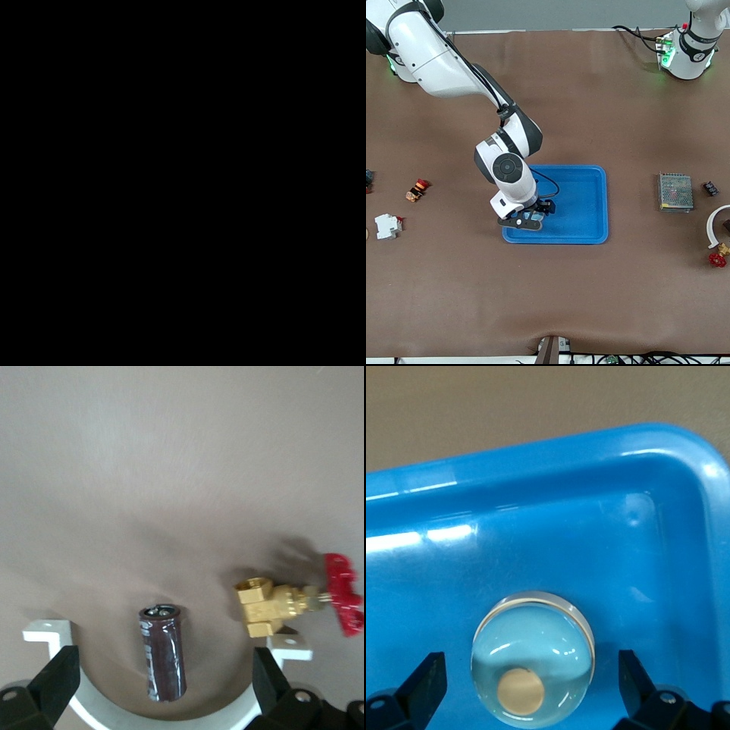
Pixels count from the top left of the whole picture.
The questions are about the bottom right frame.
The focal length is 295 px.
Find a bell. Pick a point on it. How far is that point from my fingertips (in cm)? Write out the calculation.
Where the fingertips would meet: pixel (531, 655), depth: about 16.4 cm
Bell: pixel (533, 660), depth: about 12.5 cm
Forward = object depth - fingertip depth = 12.5 - 16.4 = -3.9 cm
Right of the fingertips: about 0.3 cm
Down from the fingertips: about -1.2 cm
Straight-line distance = sqrt(forward^2 + right^2 + down^2) = sqrt((-3.9)^2 + 0.3^2 + (-1.2)^2) = 4.1 cm
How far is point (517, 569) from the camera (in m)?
0.159
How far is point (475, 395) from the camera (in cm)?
15.4
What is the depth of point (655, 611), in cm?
15.3
